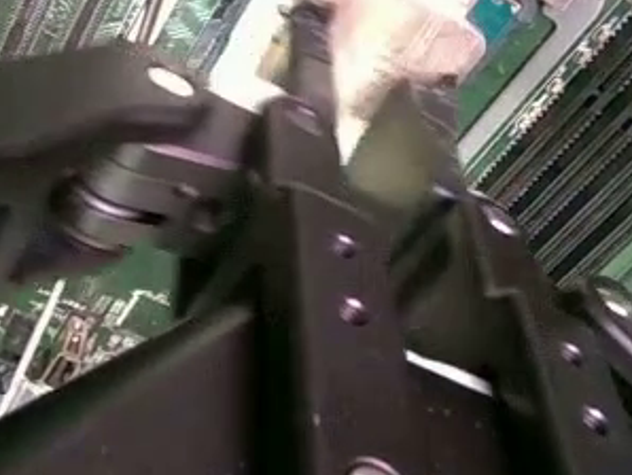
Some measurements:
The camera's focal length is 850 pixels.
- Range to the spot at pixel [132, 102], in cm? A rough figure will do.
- 10cm.
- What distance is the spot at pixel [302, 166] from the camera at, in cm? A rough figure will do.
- 11cm.
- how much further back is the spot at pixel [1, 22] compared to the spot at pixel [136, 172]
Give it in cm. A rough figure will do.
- 6cm.
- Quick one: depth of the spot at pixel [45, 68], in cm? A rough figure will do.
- 10cm.
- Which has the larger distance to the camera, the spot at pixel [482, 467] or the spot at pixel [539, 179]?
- The spot at pixel [539, 179].
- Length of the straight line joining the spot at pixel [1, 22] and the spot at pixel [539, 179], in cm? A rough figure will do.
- 12cm.
